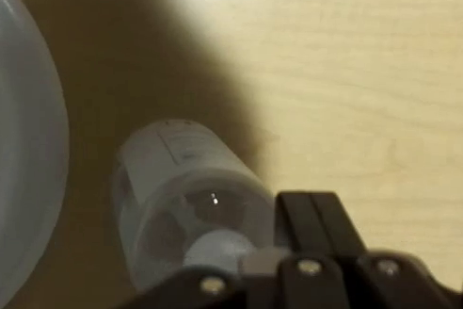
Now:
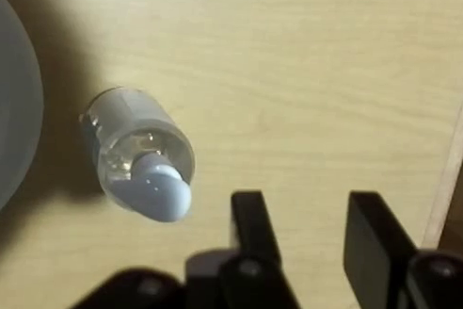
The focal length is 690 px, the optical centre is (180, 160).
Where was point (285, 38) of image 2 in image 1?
[428, 30]
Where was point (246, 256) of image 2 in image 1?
on the gripper
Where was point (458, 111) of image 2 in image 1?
out of view
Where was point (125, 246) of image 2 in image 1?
out of view
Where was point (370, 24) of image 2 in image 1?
out of view
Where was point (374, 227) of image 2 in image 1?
on the gripper
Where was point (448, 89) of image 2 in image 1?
out of view
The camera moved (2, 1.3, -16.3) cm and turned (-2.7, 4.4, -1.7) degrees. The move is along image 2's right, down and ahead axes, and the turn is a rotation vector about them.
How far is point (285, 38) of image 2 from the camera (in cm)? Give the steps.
Match in image 1: (428, 30)
Lens distortion: small
Corrected for the turn = (428, 30) rotated by (2.7, -4.4, 1.7) degrees = (376, 6)
Disparity in x = 376 − 285 = 91 px
Pixels from centre = 376 − 180 = 196 px
Depth = (focal length × move right − pixels from centre × move ahead) ÷ disparity = (690 × 2 − 196 × (-16.3)) ÷ 91 = (1380 − (-3194.8)) ÷ 91 = 4574.8 ÷ 91 = 50.3 cm
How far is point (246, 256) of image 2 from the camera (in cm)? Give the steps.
Match in image 1: it moves with the camera, so can't triangulate
Depth ≈ 13.0 cm
